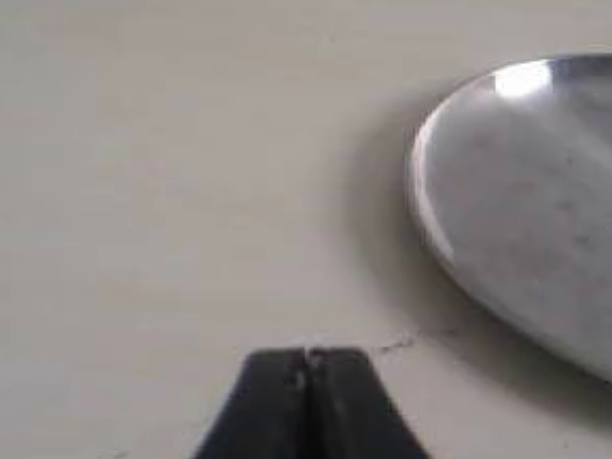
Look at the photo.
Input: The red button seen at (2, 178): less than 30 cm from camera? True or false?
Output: I don't see a red button.
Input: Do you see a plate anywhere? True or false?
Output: true
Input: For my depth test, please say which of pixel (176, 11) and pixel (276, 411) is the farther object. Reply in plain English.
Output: For pixel (176, 11) versus pixel (276, 411), the deeper object is pixel (176, 11).
